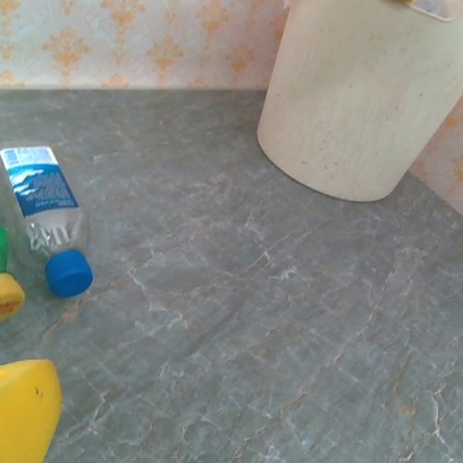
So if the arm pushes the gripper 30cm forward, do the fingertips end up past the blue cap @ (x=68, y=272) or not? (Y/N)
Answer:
Y
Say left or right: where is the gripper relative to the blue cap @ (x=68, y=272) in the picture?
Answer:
Right
